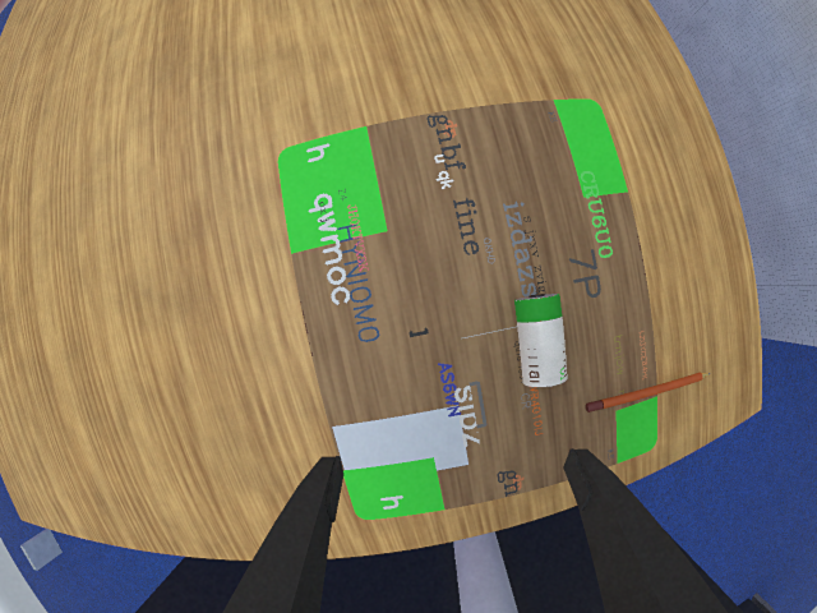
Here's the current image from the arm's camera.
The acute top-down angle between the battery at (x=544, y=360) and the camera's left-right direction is 82°.
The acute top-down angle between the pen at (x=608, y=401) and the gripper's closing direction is 8°.
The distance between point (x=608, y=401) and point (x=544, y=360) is 0.084 metres.
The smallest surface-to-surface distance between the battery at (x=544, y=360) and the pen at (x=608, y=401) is 0.039 metres.
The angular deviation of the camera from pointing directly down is 3°.
